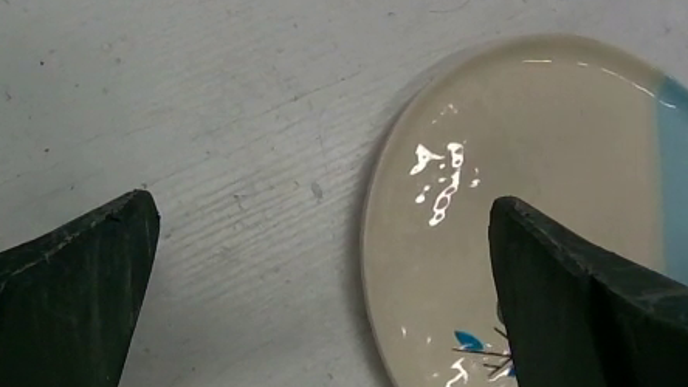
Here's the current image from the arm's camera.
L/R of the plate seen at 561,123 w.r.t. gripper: Right
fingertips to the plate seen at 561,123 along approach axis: 4 in
